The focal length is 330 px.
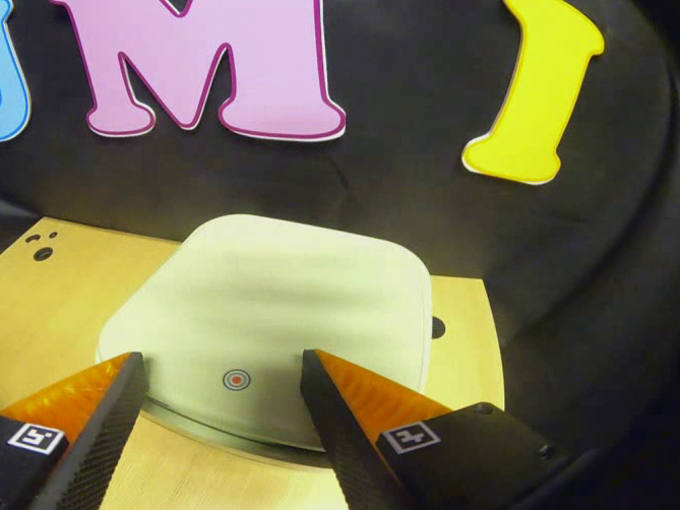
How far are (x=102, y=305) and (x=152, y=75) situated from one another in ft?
1.474

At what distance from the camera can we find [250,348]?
17.7 cm

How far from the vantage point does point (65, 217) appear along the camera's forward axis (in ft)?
1.894

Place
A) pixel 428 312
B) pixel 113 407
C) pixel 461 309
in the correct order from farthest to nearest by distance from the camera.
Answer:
pixel 461 309, pixel 428 312, pixel 113 407

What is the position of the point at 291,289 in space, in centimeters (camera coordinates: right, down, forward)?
(-3.3, 2.7, 22.3)

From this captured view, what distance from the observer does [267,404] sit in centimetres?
14.8

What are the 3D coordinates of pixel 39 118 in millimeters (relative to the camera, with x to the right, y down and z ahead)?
(-445, -240, 294)

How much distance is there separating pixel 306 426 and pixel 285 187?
1.182 ft

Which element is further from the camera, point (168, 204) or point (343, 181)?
point (168, 204)

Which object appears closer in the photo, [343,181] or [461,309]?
[343,181]

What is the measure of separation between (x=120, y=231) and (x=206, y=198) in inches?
12.43

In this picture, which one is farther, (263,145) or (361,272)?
(263,145)

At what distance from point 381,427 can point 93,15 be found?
1.541 ft

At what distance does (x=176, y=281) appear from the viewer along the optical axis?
0.210 metres

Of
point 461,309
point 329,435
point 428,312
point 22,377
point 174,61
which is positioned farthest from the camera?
point 461,309

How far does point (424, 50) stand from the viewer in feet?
0.867

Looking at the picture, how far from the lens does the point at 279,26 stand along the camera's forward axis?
0.792ft

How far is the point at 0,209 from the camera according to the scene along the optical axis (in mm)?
486

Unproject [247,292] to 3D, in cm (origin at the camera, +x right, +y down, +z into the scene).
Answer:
(-6.2, 2.9, 21.5)

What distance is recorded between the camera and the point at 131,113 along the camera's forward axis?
1.029 ft

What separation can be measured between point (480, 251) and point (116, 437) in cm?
56.7

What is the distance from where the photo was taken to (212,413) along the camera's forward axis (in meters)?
0.136

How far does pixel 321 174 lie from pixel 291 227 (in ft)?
0.531
